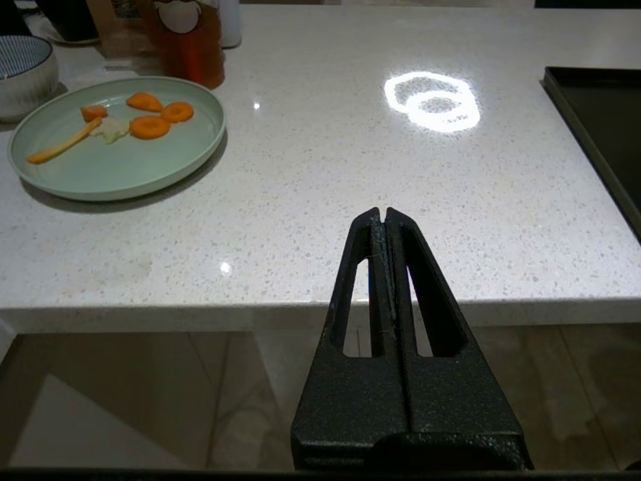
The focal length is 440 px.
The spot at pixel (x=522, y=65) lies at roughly 595 millimetres from the camera.
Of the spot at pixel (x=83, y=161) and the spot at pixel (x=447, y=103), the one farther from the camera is the spot at pixel (x=447, y=103).
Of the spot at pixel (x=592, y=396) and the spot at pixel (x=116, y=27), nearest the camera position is the spot at pixel (x=116, y=27).
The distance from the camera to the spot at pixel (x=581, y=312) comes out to 334 millimetres.
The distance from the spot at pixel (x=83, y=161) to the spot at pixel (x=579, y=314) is 476 millimetres.
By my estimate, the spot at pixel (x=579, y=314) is 336 millimetres from the camera.
